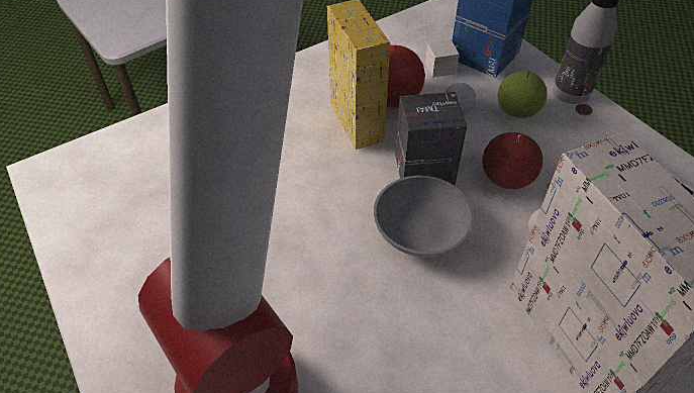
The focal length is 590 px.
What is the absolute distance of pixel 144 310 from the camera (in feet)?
1.447

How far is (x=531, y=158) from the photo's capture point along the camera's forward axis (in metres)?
0.670

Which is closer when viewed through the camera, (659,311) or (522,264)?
(659,311)

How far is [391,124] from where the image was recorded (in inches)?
30.93

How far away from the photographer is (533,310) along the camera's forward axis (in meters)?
0.594

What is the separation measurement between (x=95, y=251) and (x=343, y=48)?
0.366 m

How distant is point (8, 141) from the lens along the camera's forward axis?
77.02 inches

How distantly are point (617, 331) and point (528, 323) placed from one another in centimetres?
12.8

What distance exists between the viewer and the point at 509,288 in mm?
627

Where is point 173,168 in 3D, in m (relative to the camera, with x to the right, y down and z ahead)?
(-0.097, -0.016, 0.323)

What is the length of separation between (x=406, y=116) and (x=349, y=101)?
0.098m

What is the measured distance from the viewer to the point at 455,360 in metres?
0.577

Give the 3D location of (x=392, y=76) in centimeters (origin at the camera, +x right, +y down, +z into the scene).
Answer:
(5.8, -15.3, 74.9)

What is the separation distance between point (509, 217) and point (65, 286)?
50.1cm

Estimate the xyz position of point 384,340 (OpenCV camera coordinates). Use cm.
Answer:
(3.7, 14.3, 59.0)

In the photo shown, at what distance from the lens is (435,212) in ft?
2.251

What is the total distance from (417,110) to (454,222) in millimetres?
133

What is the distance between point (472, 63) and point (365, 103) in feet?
0.768

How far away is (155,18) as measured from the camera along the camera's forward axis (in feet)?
5.290
